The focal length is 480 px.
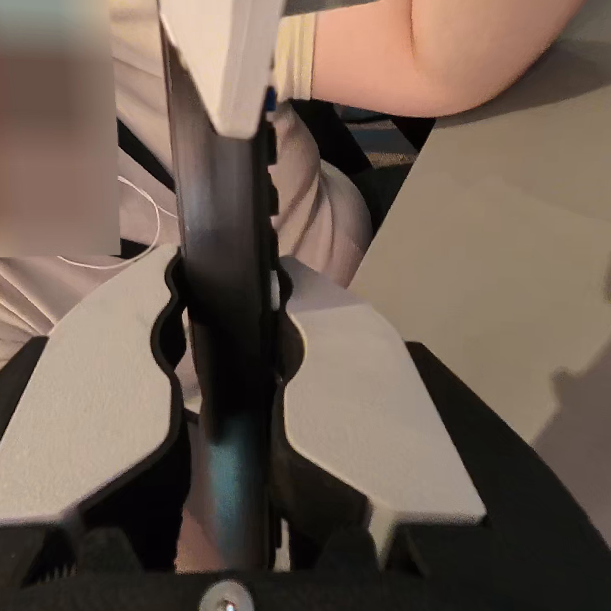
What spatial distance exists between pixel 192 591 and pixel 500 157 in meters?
0.327

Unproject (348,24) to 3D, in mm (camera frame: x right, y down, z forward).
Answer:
(26, -188, 315)

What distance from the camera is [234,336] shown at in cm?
10.5

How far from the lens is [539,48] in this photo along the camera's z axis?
291 millimetres

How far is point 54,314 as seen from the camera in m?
0.336

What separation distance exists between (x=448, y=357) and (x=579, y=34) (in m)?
0.218

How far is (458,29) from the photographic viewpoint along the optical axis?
0.280 meters

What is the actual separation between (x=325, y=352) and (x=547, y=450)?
0.629ft

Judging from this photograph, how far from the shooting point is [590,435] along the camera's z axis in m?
0.235

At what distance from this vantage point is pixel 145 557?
0.183m

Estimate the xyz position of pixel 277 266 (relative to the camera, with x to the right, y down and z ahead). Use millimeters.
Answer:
(-8, -10, 111)

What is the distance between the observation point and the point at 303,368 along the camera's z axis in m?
0.089

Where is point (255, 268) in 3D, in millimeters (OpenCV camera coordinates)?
(-11, -8, 101)

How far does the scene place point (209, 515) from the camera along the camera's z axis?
12.5 cm

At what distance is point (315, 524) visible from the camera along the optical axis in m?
0.075

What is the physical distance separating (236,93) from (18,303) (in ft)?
1.072
